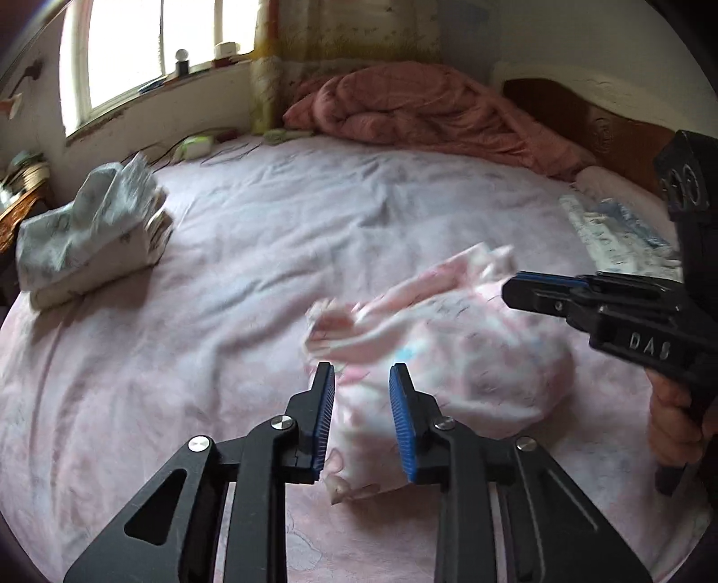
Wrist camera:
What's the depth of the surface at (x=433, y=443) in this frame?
7.0 centimeters
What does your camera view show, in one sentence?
Two black grippers, one of them held by a hand on the right, are near a rumpled, light-coloured printed cloth on a bed in a room with a bright window.
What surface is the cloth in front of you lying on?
A bed with a pink sheet.
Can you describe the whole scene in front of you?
My gripper's dark jaws with blue inner pads are open in front of a crumpled, pale printed cloth on a bed, and a second, hand-held gripper reaches in from the right. A folded pale cloth lies on the left side of the bed, and a bunched-up reddish-pink quilt is at the back near a wooden headboard. A bright window and a patterned curtain are behind the bed.
